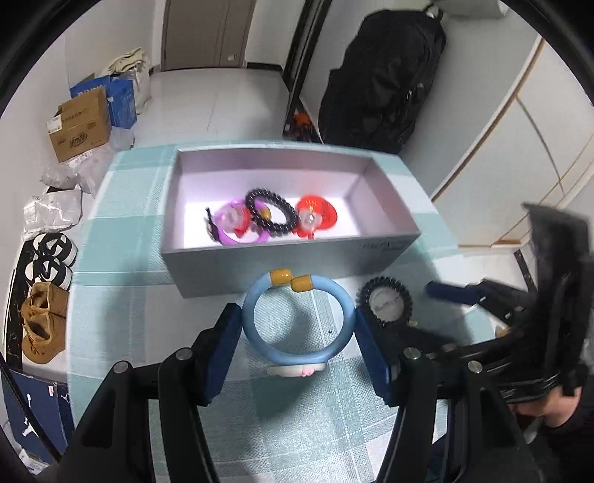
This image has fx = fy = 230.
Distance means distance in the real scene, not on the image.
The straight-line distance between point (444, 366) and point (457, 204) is 55.4 centimetres.
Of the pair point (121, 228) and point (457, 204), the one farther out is point (457, 204).
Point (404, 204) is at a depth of 17.4 centimetres.
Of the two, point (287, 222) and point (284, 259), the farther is point (287, 222).
